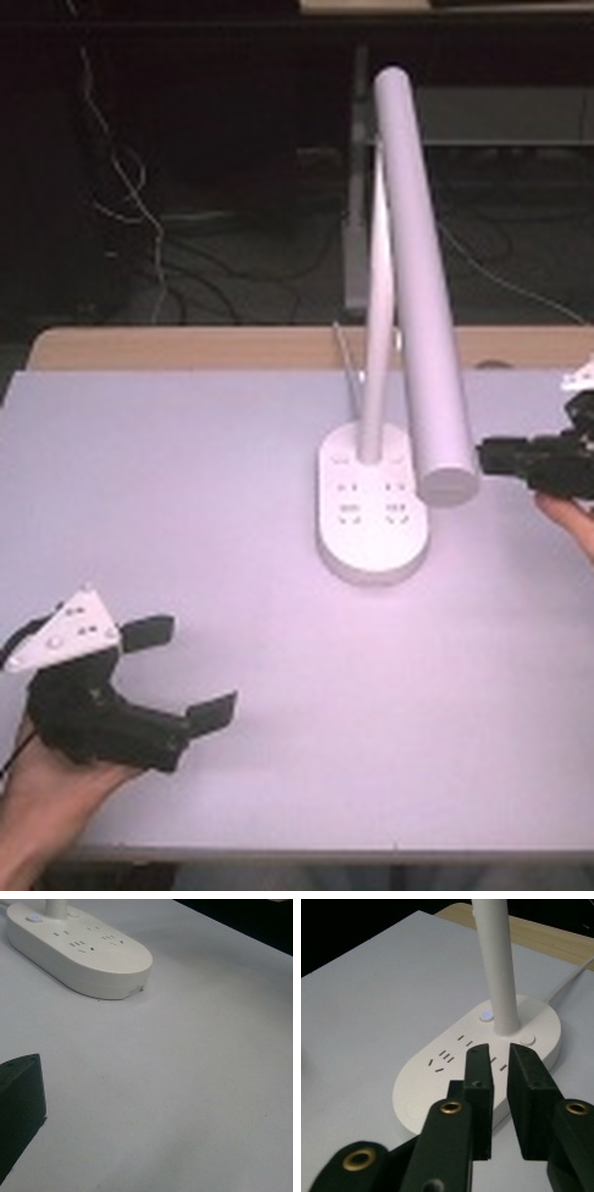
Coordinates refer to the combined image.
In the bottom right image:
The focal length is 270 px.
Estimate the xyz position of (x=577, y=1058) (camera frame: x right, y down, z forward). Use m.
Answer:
(0.126, 0.012, 0.246)

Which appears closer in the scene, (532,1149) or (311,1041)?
(532,1149)

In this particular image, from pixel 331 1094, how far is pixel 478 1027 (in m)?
0.179

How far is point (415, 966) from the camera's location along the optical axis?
0.426 m

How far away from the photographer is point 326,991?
450 mm

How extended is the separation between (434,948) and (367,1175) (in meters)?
0.437

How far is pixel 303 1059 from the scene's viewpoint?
0.355 m

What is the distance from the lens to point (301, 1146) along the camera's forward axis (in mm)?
272

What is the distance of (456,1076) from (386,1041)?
0.134m

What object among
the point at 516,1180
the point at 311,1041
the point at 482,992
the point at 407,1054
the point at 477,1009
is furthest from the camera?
the point at 311,1041

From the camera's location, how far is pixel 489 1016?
0.874 ft

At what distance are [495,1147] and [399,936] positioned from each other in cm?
43.3

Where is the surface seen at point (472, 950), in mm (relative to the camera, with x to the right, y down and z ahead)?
(40, -148, 412)

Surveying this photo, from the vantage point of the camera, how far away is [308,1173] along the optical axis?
0.252 meters

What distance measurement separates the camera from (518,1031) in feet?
0.807

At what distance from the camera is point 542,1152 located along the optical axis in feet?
0.248

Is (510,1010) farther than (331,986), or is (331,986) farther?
(331,986)
